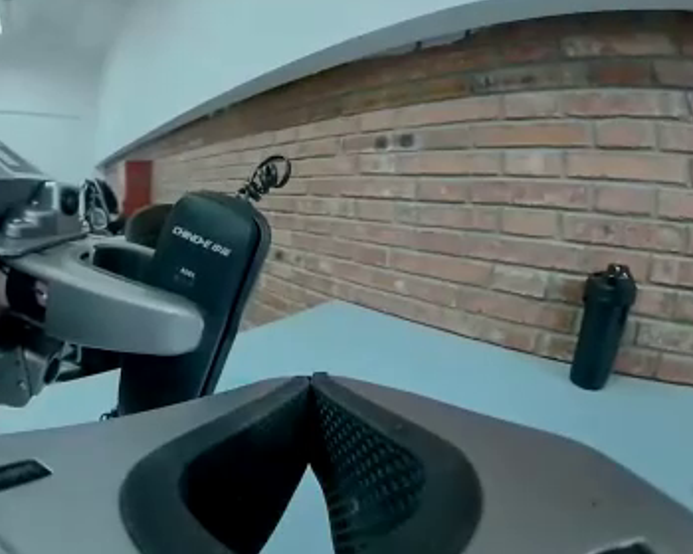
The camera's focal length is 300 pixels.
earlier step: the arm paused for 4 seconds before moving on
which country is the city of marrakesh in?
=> morocco
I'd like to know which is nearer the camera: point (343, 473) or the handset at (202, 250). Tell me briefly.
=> Comparing point (343, 473) with the handset at (202, 250), the nearer to the camera is point (343, 473).
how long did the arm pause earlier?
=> it paused for 4 seconds.
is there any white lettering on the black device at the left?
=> yes, there is
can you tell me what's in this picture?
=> a gripper's view of a pale table by a brick wall, with another gripper on the left at a black device with a coiled cord and a dark bottle-like container standing on the right.
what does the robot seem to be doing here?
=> it seems to be handling a black phone-like device with one of its grippers.
